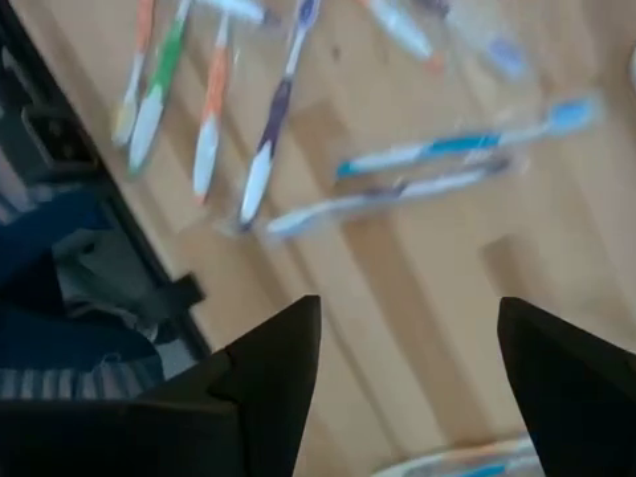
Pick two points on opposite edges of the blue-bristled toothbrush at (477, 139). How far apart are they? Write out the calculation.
Actual size ≈ 19.6 cm
Opposite edges: (336, 175), (598, 110)
Size in pixels = √((598 − 336)² + (175 − 110)²) = 270 px
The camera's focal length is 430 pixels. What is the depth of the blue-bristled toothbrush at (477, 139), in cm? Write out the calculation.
Depth = focal length × actual size / size in pixels = 430 × 19.6 / 270 = 31.2 cm
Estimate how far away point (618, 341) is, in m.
0.338
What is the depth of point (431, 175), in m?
0.321
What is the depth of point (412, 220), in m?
0.328
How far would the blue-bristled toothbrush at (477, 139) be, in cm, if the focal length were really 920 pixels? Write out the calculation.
Depth = focal length × actual size / size in pixels = 920 × 19.6 / 270 = 66.8 cm
